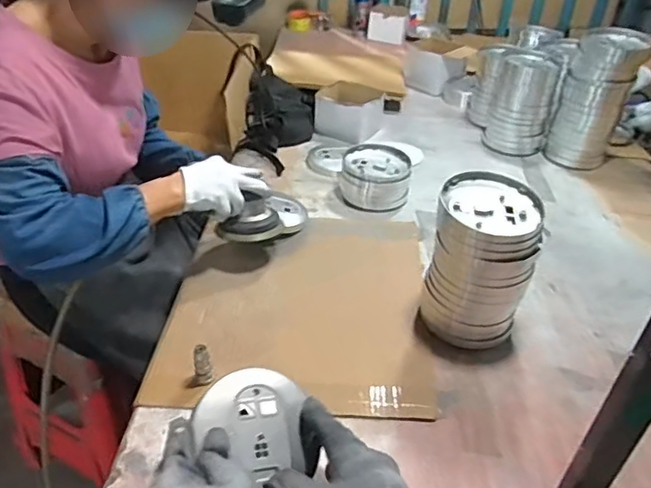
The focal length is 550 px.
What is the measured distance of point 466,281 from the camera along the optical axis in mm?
721

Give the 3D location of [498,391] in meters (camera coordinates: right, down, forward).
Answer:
(0.228, 0.194, 0.722)

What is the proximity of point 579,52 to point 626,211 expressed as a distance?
370 millimetres

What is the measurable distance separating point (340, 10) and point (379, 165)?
1176 mm

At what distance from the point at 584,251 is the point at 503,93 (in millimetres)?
435

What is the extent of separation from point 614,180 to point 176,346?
0.926 metres

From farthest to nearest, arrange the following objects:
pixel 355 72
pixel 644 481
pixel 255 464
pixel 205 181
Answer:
pixel 355 72 → pixel 205 181 → pixel 644 481 → pixel 255 464

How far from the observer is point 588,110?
45.34 inches

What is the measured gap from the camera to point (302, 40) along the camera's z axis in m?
1.998

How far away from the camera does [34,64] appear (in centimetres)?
71.7

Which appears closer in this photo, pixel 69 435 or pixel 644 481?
pixel 644 481

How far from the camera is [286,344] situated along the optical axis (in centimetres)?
77.5

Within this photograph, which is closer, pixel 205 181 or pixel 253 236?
pixel 205 181

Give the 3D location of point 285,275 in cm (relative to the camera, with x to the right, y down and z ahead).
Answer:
(-6.5, 5.1, 89.1)

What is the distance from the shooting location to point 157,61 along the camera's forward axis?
1660 mm

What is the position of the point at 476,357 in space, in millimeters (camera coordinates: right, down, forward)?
(211, 159, 767)

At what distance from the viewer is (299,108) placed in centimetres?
128.3

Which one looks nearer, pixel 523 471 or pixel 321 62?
pixel 523 471

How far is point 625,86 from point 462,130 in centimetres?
37.5

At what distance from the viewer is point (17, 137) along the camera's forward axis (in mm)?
697

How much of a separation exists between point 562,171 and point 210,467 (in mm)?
987

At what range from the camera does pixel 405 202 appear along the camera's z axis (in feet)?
3.515

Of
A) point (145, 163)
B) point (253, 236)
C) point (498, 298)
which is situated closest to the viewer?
point (498, 298)
